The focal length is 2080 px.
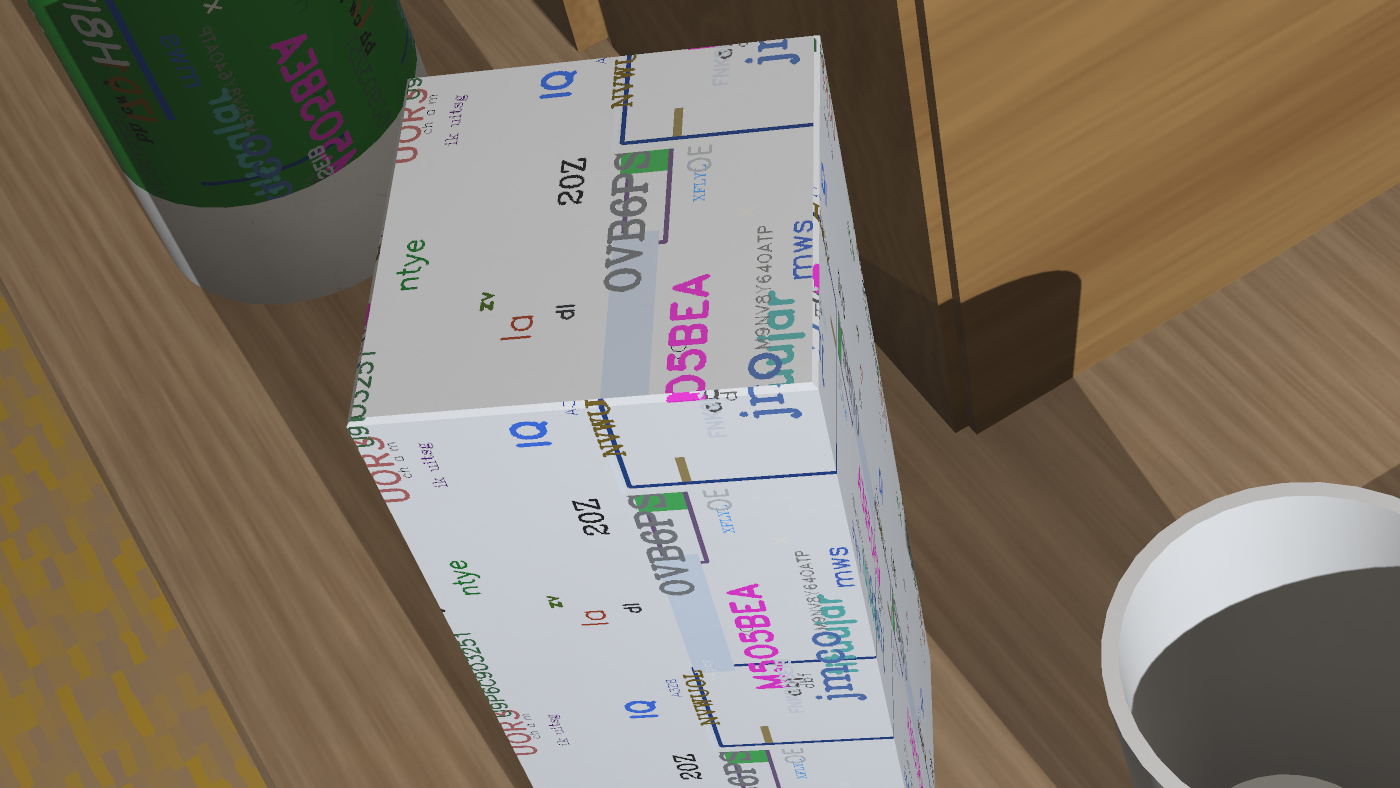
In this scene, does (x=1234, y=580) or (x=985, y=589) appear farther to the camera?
(x=985, y=589)

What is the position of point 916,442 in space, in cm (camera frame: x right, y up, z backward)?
(5.3, -1.2, -51.3)

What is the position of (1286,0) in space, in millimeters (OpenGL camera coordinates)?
(130, 87, -460)

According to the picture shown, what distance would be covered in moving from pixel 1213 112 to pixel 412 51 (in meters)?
0.218

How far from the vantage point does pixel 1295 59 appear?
47.7 cm

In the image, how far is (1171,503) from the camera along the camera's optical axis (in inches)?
19.25

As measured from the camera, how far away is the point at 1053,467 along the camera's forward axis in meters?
0.501

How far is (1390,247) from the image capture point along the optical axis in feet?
1.717

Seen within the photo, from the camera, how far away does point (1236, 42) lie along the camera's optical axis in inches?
18.15

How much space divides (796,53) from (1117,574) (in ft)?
0.659

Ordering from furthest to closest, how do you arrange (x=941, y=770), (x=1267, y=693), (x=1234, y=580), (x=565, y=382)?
(x=941, y=770), (x=1267, y=693), (x=1234, y=580), (x=565, y=382)

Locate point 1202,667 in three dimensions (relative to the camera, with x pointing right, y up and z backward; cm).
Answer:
(9.8, -5.3, -40.6)

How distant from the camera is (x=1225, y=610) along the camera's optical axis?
15.66 inches

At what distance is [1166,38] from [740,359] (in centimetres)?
19.9

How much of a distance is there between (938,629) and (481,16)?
26.3cm

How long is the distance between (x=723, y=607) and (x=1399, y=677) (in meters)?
0.150

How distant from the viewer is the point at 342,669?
50.2 centimetres

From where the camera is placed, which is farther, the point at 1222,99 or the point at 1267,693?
the point at 1222,99

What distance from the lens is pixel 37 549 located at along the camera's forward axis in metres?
1.485

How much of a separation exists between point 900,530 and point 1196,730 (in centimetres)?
7.2

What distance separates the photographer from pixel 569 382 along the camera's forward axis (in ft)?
0.951

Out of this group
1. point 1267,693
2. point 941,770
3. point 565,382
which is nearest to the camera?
point 565,382
